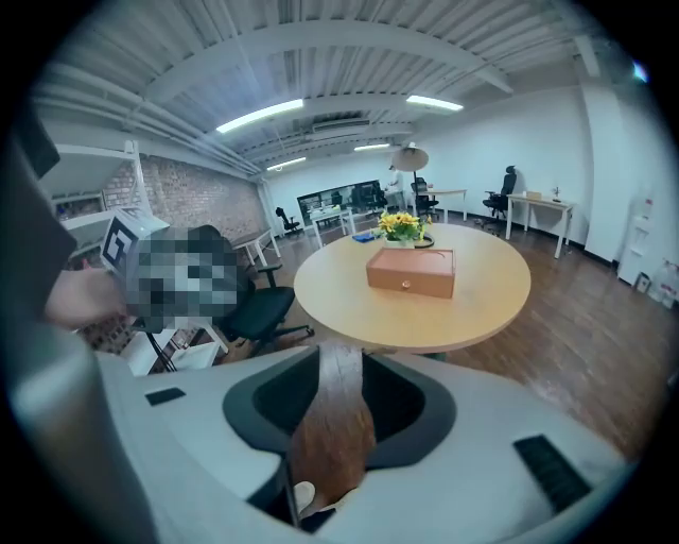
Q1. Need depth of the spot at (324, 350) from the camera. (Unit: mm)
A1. 1100 mm.

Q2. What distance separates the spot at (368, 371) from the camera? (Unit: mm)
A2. 93 mm.

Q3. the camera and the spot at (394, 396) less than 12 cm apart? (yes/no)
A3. Yes.

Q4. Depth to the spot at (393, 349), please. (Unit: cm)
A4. 28.2 cm.

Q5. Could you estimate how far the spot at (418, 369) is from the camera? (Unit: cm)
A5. 7.0 cm.

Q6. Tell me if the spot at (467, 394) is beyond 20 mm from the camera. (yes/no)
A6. Yes.

